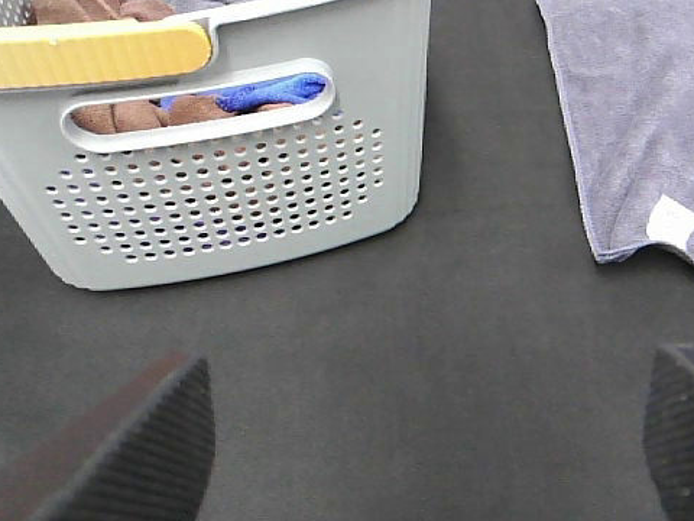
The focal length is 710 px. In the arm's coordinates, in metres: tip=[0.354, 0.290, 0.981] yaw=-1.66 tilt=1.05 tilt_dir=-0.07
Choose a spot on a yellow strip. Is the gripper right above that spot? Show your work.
Yellow strip: pixel (86, 54)
Where the gripper would land: below the image
Offset right in the image ≈ -0.136 m
Offset up in the image ≈ 0.177 m
Image right, in the arm's axes = (cos(yaw), sin(yaw)) = (cos(-1.66), sin(-1.66)) = (-0.089, -0.996)
Image up, in the arm's axes = (-sin(yaw), cos(yaw)) = (0.996, -0.089)
Move = offset right × image right + offset up × image up = -0.136 × (-0.089, -0.996) + 0.177 × (0.996, -0.089) = (0.188, 0.120) m
New position = tip + move = (0.354, 0.290) + (0.188, 0.120) = (0.542, 0.410) m
Length of the move = √(0.188² + 0.120²) = 0.223 m
Lined up (within 0.02 m)? 0.223 ≥ 0.02, so no
